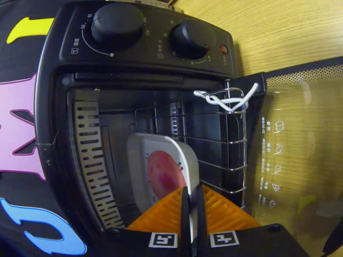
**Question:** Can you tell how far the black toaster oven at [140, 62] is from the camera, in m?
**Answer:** about 0.110m

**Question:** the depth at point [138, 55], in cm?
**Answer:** about 10.8cm

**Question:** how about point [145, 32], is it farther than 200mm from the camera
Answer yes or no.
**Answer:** no

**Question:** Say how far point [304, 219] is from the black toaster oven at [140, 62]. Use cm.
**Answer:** about 24.4cm

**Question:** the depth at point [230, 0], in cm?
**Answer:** about 16.5cm

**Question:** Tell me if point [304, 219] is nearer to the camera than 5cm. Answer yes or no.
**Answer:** no

